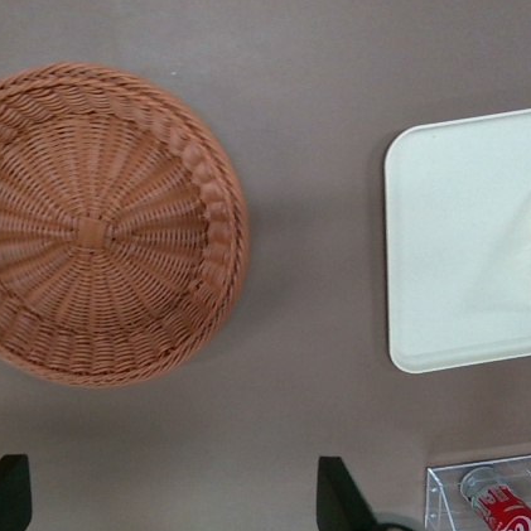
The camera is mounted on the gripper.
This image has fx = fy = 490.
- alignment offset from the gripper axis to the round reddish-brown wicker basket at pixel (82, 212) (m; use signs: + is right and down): (-0.113, -0.090)
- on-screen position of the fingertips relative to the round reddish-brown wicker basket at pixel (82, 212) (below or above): below
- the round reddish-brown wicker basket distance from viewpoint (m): 0.470
